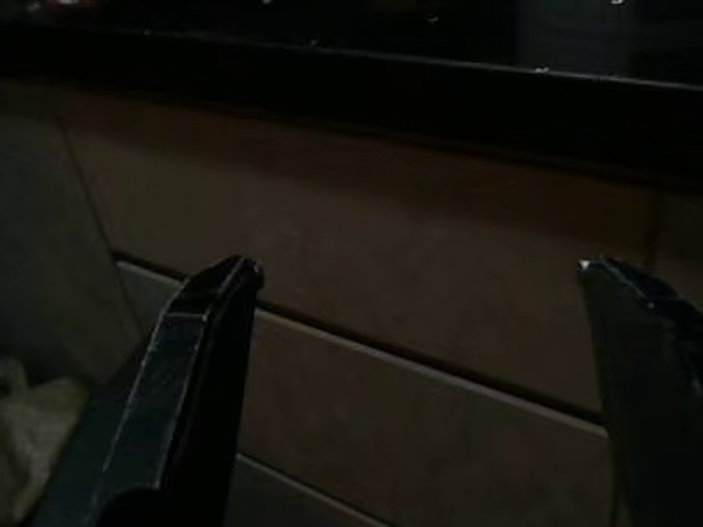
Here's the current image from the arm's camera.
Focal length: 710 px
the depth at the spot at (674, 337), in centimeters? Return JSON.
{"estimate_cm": 8.3}
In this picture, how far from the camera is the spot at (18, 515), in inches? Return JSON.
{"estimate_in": 29.0}
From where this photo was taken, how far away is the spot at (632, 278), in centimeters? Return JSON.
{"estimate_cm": 9.8}
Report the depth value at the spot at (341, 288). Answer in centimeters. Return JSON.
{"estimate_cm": 46.8}
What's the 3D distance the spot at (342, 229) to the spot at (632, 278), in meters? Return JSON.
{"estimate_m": 0.341}
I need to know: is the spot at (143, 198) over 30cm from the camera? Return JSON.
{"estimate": true}
